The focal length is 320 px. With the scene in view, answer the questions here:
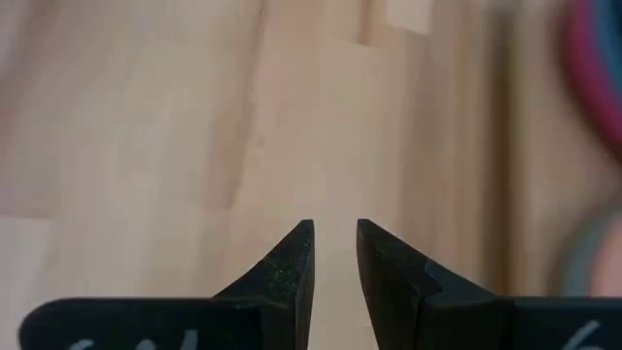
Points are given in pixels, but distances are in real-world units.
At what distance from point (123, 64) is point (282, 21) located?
11.0 cm

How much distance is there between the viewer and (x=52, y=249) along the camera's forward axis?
16.5cm

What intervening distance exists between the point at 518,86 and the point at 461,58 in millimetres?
60

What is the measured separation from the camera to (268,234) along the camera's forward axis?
0.193m

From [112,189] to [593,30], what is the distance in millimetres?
303

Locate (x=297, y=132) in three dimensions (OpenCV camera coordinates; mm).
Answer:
(-8, -30, 213)

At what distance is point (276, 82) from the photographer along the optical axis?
0.217 m

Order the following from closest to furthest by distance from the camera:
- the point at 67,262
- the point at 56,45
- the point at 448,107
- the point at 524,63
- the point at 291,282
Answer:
1. the point at 291,282
2. the point at 67,262
3. the point at 56,45
4. the point at 524,63
5. the point at 448,107

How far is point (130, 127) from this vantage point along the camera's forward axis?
0.188m

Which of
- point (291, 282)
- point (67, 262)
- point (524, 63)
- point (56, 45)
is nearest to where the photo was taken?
point (291, 282)

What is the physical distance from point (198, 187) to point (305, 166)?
0.223 ft

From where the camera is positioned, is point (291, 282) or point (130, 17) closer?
point (291, 282)

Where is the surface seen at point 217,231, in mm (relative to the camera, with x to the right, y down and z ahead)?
(-55, 33, 187)

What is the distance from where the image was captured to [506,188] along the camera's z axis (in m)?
0.243

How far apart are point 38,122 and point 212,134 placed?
0.095 m

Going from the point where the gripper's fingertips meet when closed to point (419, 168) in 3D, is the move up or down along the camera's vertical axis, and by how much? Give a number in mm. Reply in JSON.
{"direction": "up", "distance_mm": 24}

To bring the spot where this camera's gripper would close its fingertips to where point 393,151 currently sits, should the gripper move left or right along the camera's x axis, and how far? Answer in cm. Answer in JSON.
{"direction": "right", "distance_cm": 5.0}

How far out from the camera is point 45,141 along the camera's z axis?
0.575 feet

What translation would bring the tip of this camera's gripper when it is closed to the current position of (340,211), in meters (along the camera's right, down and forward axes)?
(0.010, 0.004, 0.098)

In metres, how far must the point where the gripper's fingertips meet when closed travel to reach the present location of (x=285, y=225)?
0.092

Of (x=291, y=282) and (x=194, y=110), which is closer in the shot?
(x=291, y=282)

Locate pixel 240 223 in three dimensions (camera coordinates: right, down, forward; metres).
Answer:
(-0.042, 0.028, 0.191)

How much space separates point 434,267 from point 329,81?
18.0 cm

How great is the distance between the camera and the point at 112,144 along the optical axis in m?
0.183

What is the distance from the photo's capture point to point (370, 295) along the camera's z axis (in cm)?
9.4

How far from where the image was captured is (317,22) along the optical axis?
23.5 centimetres

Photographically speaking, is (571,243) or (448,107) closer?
(571,243)
